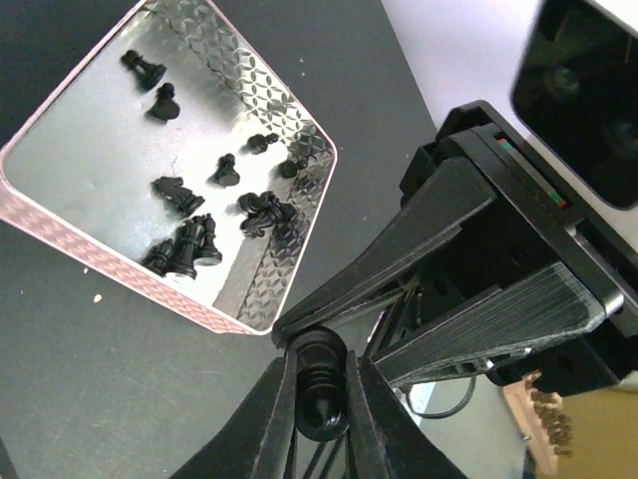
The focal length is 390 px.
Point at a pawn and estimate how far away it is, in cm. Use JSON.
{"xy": [164, 110], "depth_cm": 26.3}
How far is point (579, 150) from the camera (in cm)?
10.0
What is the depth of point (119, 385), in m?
0.23
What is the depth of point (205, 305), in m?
0.23
